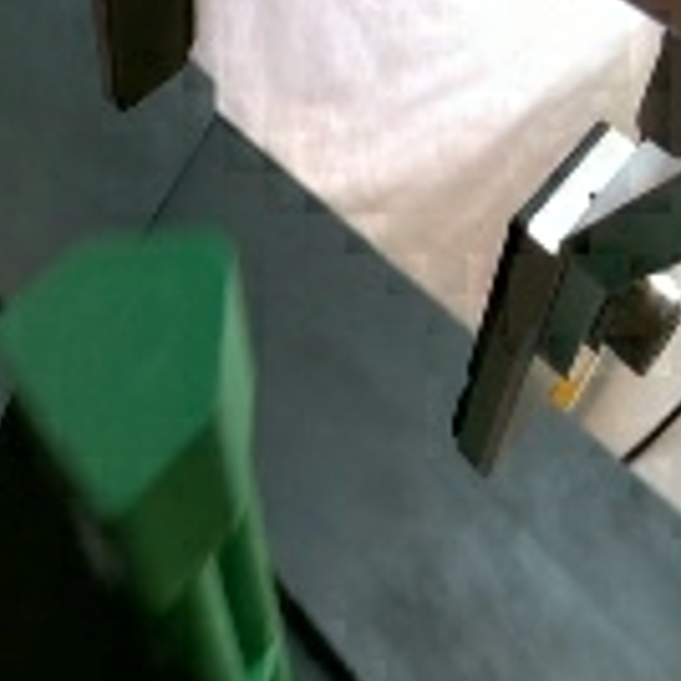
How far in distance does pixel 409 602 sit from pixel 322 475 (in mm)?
73

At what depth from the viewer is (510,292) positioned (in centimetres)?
12.5

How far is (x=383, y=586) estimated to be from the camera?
40.6 cm

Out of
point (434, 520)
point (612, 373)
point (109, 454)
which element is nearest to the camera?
point (109, 454)

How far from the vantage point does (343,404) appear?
47.5 cm

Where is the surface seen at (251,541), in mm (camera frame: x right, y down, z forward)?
(-20, 33, 174)

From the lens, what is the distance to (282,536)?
0.42m

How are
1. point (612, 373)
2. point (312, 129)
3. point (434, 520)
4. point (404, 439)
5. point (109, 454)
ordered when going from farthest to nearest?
point (312, 129) > point (612, 373) > point (404, 439) > point (434, 520) > point (109, 454)

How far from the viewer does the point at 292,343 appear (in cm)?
50.2

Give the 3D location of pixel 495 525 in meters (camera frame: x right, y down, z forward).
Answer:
(0.082, 0.075, 0.436)

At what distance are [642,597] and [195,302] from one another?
1.176 feet

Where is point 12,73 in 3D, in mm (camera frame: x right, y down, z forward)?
(-193, -118, 453)

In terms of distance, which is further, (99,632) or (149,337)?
(99,632)

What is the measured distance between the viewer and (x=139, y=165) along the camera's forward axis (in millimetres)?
554

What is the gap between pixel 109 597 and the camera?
167 millimetres

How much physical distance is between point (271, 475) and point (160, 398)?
326mm

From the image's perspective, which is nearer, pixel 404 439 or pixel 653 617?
pixel 653 617

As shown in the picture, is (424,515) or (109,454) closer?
(109,454)

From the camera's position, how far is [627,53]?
0.62 metres

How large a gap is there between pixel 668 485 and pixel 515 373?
1.544ft

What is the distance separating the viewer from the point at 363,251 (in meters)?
0.56

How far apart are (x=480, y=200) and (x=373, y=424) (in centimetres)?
22.4

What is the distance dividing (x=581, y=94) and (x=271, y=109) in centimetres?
27.1
